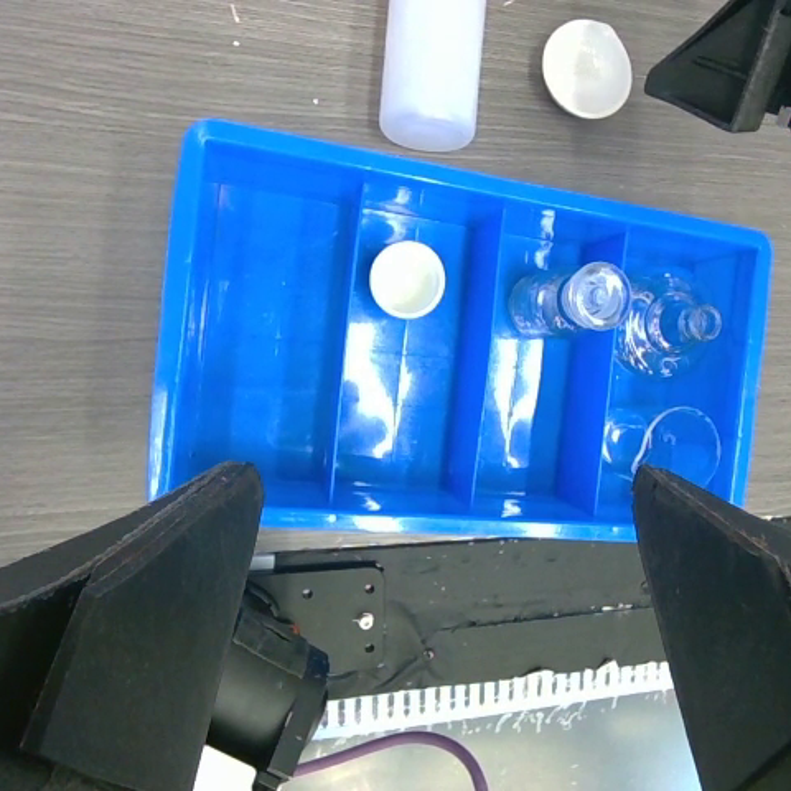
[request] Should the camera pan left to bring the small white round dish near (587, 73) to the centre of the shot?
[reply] No.
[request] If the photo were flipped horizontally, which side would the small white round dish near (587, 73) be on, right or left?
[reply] Left.
